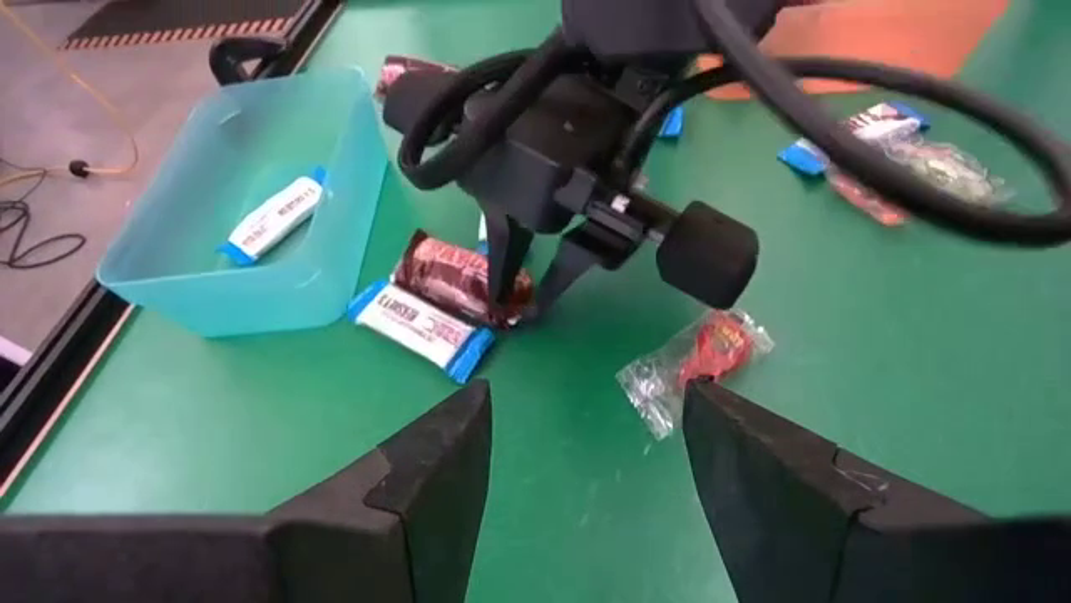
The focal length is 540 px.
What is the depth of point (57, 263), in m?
1.826
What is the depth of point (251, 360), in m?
0.328
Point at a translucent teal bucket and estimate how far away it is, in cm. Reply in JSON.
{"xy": [236, 208], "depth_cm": 40.4}
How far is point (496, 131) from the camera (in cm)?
19.0
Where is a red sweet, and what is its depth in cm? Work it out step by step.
Position in the image: (695, 355)
Opposite edges: (636, 408), (755, 324)
Apparent size = √((755 - 636)² + (408 - 324)²) = 146 px
Real size ≈ 7.5 cm
Depth = focal length × real size / apparent size = 540 × 7.5 / 146 = 27.7 cm
